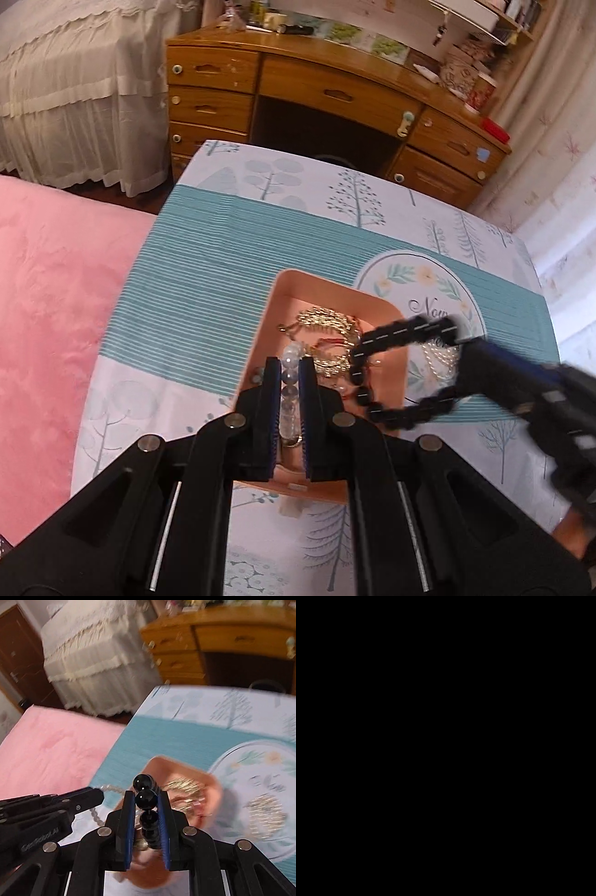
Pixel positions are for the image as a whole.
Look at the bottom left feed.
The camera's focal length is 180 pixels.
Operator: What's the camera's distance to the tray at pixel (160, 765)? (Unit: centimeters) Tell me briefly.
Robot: In this image, the depth of the tray at pixel (160, 765) is roughly 30.8 cm.
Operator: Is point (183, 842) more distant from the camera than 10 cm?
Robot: no
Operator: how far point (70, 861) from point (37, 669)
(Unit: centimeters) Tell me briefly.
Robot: A straight line from point (70, 861) to point (37, 669) would be 333.0 cm long.
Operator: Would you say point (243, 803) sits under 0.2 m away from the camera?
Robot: no
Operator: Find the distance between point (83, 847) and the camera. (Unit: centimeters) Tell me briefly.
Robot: The estimated depth of point (83, 847) from the camera is 6.4 cm.
